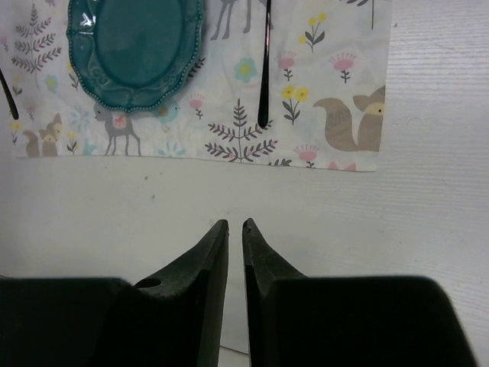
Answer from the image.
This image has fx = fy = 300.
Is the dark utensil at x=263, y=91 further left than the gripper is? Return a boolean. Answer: False
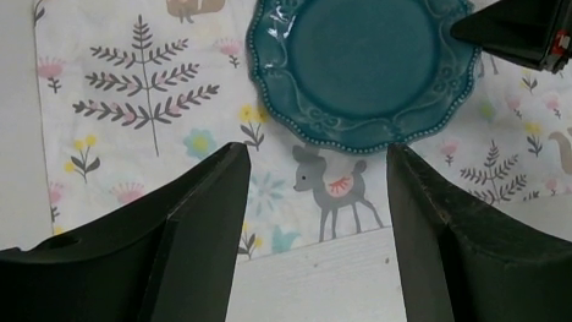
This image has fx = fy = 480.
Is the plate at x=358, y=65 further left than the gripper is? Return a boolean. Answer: False
